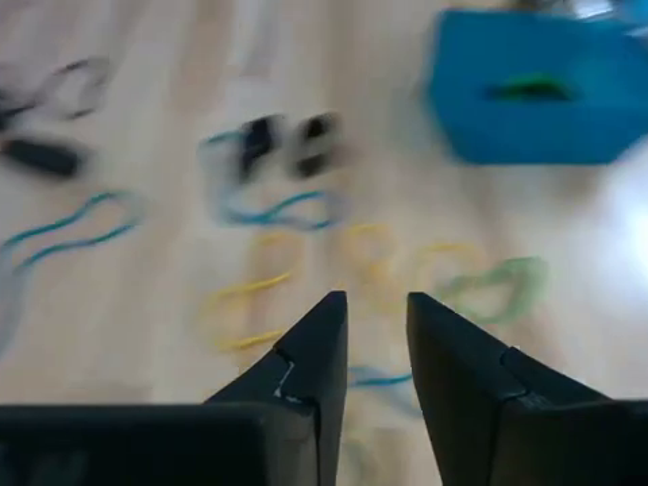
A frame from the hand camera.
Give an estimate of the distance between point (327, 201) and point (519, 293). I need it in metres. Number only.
0.143

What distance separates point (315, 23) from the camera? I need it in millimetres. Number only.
447

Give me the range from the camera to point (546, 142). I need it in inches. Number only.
13.2

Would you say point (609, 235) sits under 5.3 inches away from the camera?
no

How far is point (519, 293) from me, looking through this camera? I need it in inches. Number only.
11.2

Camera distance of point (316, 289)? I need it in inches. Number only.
10.6

